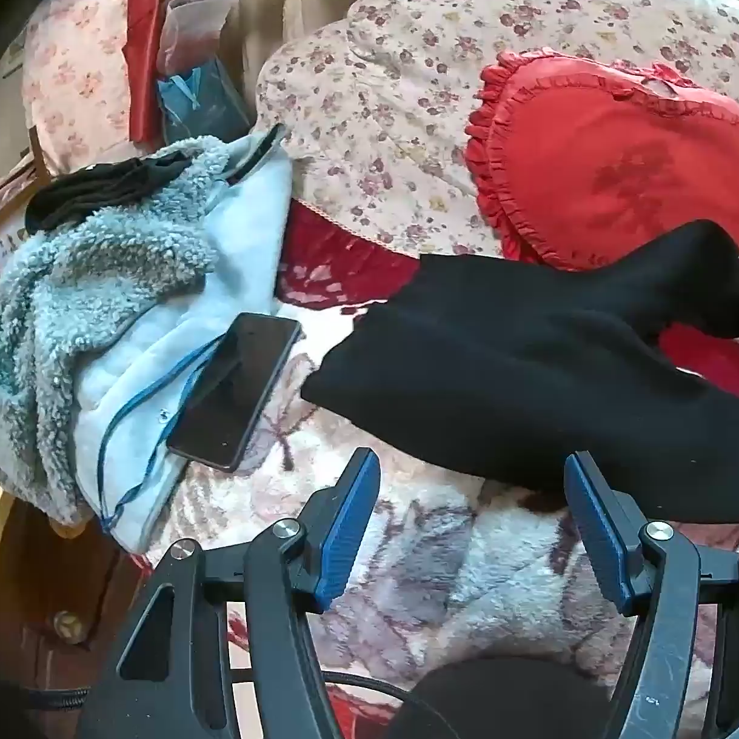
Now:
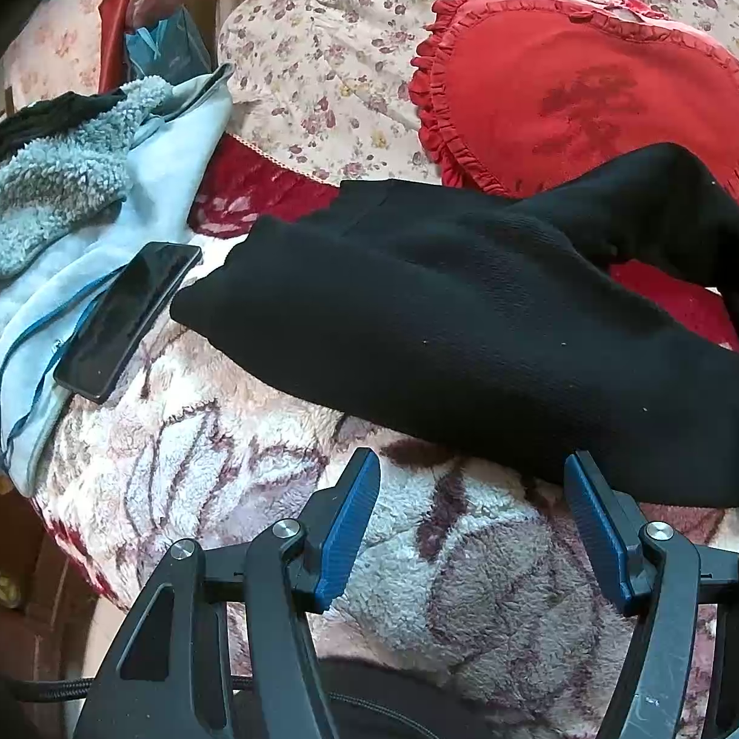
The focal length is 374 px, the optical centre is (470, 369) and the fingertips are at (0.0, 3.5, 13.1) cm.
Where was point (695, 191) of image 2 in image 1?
[725, 265]
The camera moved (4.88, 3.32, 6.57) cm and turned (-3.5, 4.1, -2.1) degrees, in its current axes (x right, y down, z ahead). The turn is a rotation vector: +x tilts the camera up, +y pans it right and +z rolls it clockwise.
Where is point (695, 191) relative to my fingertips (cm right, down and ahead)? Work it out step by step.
Same point in image 1: (725, 265)
Lens distortion: too large to triangulate
Depth by eye: about 23.2 cm
Right of the camera: about 17.8 cm
Down from the camera: about -14.0 cm
Offset = (right, down, depth) - fingertips = (17.8, -14.0, 23.2) - (0.0, 3.5, 13.1) = (17.8, -17.5, 10.1) cm
If I closed now, would that point be between the fingertips? no
